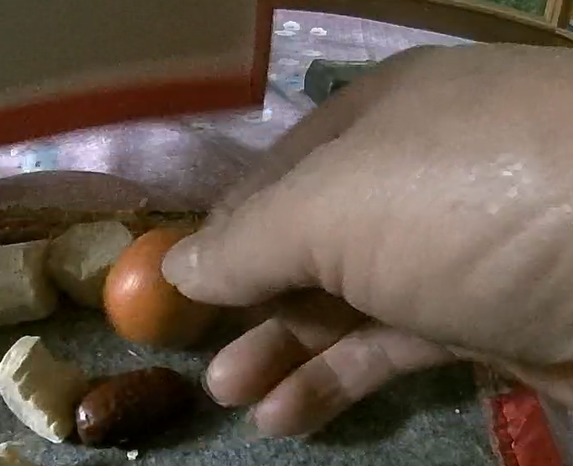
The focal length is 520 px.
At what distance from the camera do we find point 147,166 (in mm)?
242

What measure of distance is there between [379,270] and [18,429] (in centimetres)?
11.0

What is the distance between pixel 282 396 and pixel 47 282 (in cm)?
8.2

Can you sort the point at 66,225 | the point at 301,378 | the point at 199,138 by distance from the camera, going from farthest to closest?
the point at 199,138 → the point at 66,225 → the point at 301,378

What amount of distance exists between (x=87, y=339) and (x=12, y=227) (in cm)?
7.7

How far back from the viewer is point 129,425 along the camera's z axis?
0.12m

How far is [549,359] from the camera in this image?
0.07 metres

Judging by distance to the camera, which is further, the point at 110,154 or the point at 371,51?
the point at 371,51

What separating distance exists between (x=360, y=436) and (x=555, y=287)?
8.1cm

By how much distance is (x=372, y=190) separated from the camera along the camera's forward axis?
0.08 meters

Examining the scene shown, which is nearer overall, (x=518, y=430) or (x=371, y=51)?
(x=518, y=430)

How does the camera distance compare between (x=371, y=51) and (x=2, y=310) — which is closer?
(x=2, y=310)

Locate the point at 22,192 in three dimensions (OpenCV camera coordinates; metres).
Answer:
(-0.121, -0.026, 0.222)

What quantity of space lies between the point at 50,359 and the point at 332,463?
77 millimetres

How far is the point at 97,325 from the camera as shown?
0.16m

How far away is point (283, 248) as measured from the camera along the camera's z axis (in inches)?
3.55

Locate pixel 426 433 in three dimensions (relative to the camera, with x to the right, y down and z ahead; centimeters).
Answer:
(3.8, 5.1, 12.6)

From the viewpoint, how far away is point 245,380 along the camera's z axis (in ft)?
0.39

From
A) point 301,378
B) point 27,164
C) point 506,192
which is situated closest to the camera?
point 506,192

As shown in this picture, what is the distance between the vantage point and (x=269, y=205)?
0.09 meters

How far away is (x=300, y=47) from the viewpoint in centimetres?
46.3

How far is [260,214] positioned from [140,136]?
0.559 feet

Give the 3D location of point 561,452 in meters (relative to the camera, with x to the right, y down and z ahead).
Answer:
(0.081, 0.056, 0.124)
